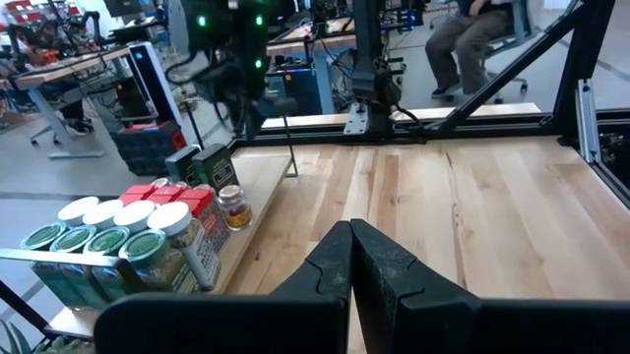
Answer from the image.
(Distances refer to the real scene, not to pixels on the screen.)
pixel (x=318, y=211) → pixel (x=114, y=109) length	378 cm
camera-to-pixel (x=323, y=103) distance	250 cm
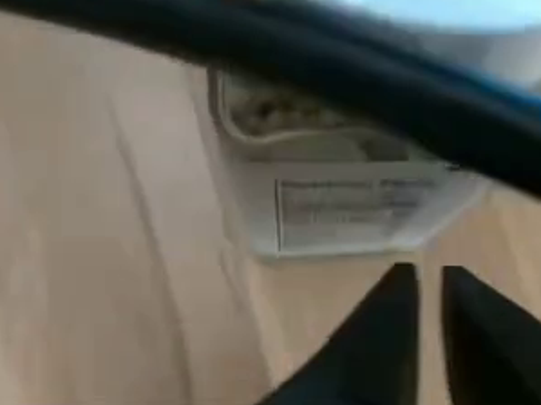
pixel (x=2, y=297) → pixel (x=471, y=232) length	14 cm
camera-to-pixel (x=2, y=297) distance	19 cm
